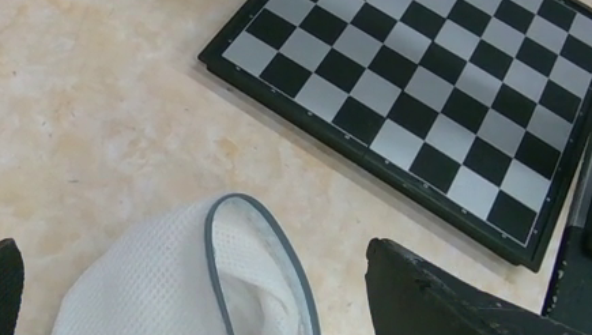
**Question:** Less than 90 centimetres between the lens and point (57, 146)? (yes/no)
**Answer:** Yes

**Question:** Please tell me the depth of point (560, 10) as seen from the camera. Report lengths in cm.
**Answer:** 64.4

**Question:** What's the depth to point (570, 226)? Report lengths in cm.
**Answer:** 54.2

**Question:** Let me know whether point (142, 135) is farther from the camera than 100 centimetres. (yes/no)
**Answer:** No

